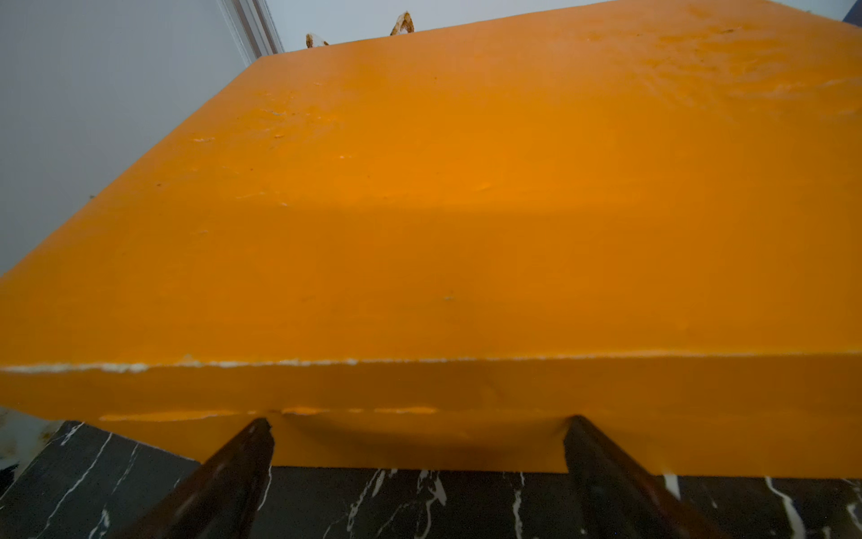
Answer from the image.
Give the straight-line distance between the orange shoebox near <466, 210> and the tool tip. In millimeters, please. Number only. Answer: 67
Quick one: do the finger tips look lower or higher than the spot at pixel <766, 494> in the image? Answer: higher
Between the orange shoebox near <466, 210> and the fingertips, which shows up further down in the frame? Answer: the fingertips
